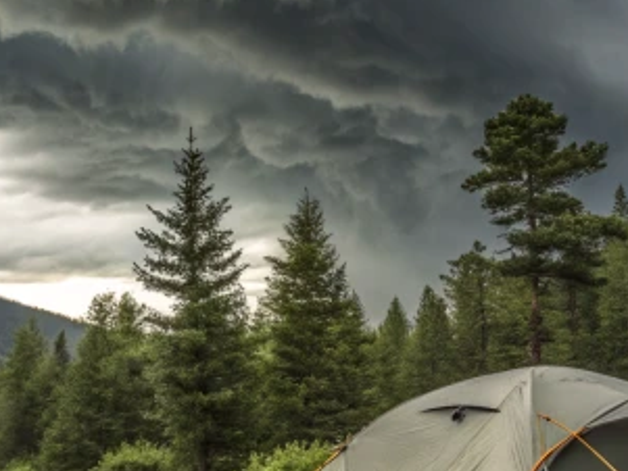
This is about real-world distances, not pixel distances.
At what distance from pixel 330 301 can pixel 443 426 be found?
15.9 meters

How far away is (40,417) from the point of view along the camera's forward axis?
42531 millimetres

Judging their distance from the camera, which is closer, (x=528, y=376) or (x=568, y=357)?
(x=528, y=376)

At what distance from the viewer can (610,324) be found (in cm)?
3830

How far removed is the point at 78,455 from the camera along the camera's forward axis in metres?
33.1

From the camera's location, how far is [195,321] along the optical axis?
1779 cm

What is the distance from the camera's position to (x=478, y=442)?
6.80 metres

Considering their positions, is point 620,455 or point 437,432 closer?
point 620,455

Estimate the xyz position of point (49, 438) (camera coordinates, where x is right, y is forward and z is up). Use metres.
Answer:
(-13.38, 34.28, -10.49)

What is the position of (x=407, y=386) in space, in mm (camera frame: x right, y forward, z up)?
(5622, 39144, -9076)

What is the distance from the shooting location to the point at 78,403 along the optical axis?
33935 millimetres

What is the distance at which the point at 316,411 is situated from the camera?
2280 cm

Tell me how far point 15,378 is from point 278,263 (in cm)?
3214

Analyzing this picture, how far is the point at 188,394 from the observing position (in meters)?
17.6

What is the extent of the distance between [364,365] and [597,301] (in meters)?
21.5

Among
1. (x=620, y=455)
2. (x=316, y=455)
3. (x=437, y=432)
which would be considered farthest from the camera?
(x=316, y=455)

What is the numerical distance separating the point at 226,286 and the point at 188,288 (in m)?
1.14

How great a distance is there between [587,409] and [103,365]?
31973 mm

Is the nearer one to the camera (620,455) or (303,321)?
(620,455)

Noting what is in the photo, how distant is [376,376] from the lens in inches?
1265

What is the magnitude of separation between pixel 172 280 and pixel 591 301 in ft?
99.3

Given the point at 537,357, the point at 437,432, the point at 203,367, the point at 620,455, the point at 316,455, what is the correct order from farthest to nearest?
1. the point at 537,357
2. the point at 203,367
3. the point at 316,455
4. the point at 437,432
5. the point at 620,455

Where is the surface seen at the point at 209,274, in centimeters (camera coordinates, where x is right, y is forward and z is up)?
(-284, 1880, -115)
